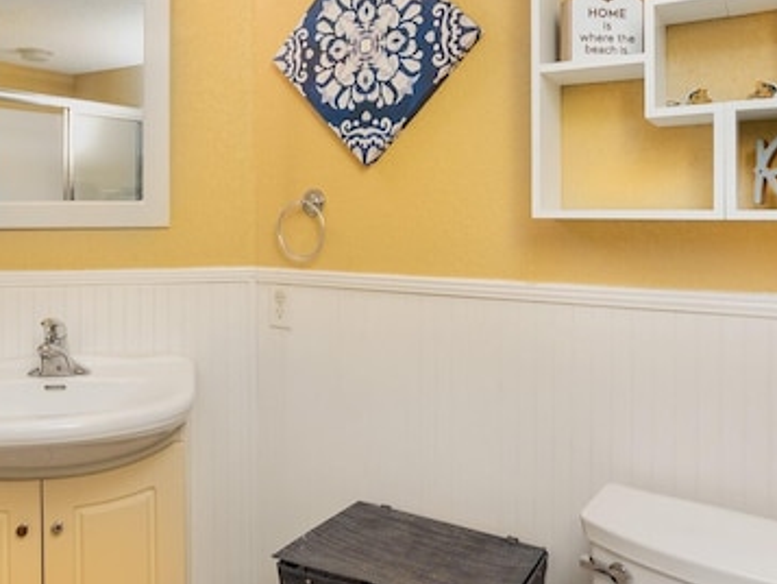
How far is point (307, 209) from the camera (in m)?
1.836
